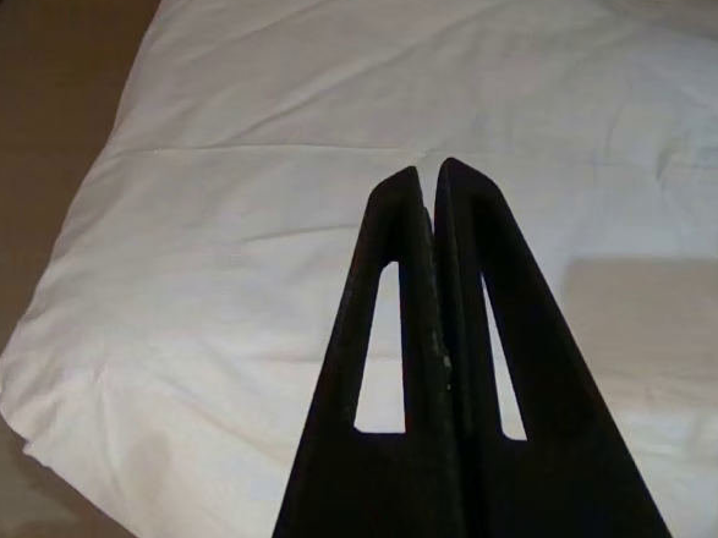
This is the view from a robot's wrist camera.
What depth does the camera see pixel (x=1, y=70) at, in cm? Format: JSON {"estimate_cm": 163.3}
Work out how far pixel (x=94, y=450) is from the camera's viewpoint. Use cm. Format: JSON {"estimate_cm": 48.2}
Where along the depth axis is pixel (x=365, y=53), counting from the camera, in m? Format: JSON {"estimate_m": 0.599}
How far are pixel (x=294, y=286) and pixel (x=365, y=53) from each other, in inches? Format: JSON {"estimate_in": 8.9}
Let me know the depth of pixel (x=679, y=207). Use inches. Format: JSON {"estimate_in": 18.9}
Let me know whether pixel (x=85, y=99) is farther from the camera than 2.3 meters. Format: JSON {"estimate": false}
